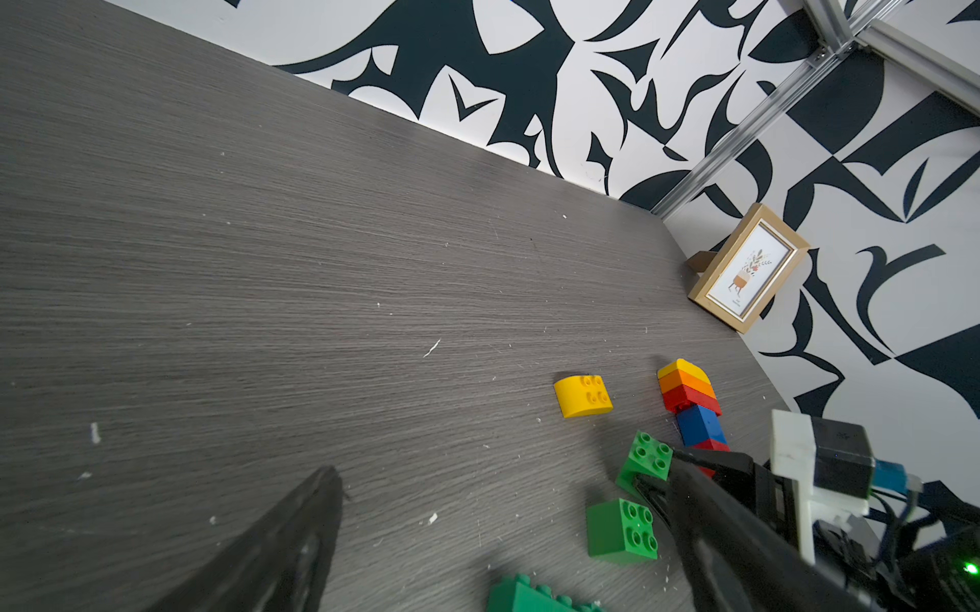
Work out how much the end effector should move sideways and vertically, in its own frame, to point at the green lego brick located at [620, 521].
Right by 0.089 m / down by 0.166 m.

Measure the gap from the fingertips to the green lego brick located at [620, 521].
0.209 m.

